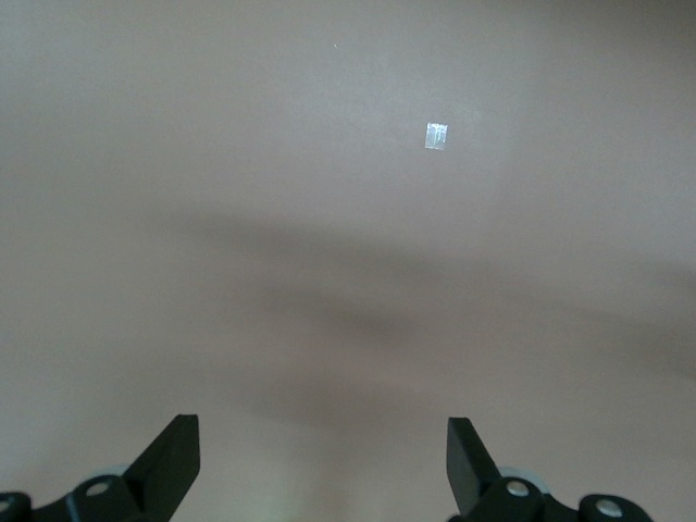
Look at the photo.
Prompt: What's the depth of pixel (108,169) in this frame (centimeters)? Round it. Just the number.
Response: 54

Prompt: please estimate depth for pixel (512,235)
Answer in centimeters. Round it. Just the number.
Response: 55

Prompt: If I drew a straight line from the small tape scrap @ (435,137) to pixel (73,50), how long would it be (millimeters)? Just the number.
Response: 451

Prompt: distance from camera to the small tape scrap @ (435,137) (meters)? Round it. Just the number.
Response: 0.52

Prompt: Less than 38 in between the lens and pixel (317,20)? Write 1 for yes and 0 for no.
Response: 1

